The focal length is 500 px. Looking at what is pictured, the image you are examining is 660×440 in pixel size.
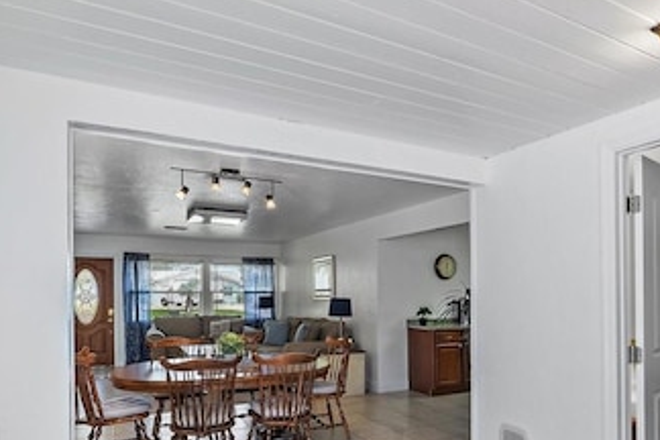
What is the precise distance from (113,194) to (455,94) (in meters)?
4.47

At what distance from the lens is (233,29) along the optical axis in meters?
1.86

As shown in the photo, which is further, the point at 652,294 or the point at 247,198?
the point at 247,198

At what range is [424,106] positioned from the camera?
249 cm

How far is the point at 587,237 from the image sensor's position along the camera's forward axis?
2503 millimetres

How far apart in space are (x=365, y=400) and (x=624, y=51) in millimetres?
5198

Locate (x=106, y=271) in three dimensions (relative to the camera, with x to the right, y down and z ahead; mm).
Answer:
(-3775, 991, 9080)

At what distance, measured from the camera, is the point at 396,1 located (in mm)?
1623

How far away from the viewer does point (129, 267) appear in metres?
9.06

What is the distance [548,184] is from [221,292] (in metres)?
7.80

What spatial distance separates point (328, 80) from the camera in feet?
7.31

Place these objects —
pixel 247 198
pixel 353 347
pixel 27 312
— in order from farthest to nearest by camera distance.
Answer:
1. pixel 353 347
2. pixel 247 198
3. pixel 27 312

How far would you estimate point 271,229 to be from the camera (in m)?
7.99

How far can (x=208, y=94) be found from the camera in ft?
8.04

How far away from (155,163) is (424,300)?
4138mm

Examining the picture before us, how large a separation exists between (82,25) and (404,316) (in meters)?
5.62

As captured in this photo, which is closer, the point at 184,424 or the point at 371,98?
the point at 371,98

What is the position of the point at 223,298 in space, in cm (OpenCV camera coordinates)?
(-198, 158, 971)

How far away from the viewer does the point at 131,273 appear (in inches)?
356

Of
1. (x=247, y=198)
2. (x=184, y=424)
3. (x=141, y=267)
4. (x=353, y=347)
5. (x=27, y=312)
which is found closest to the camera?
(x=27, y=312)

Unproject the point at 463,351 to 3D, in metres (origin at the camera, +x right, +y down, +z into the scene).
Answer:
(1.83, 1.80, 6.41)

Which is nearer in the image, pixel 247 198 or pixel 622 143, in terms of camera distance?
pixel 622 143

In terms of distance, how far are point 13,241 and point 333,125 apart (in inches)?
61.5
